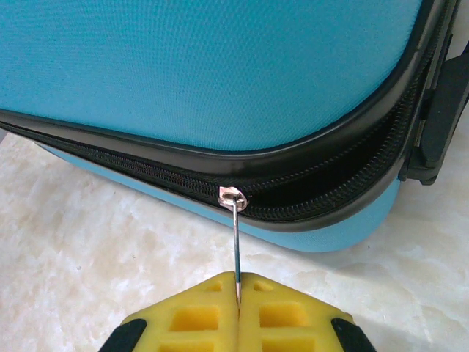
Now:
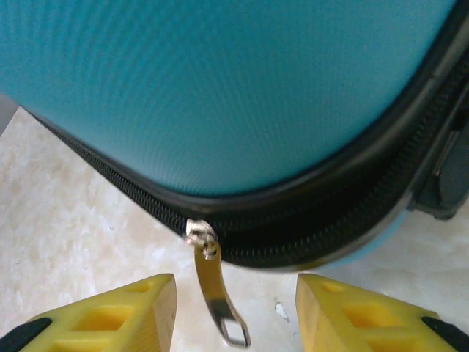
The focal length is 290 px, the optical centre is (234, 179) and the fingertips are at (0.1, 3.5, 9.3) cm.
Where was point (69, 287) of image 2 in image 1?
[35, 331]
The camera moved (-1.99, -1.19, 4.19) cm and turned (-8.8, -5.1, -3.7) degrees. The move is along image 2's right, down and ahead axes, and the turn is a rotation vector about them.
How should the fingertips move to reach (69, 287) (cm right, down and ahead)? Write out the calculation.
Same point in image 1: (35, 331)
Lens distortion: small
Corrected for the turn = (35, 331) rotated by (8.8, 5.1, 3.7) degrees = (74, 261)
Disparity in y = 261 − 287 = -26 px
Pixels from centre = 261 − 179 = 82 px
Depth = (focal length × move down − pixels from centre × move ahead) ÷ disparity = (290 × (-1.19) − 82 × 4.19) ÷ (-26) = (-345.1 − 343.58) ÷ (-26) = -688.68 ÷ (-26) = 26.5 cm
Right of the camera ≈ -15.3 cm
Down from the camera ≈ 10.1 cm
From the fingertips = (right, down, depth) − fingertips = (-15.3, 10.1, 26.5) − (0.1, 3.5, 9.3) = (-15.4, 6.6, 17.2) cm
Would the fingertips close on that exact spot? no
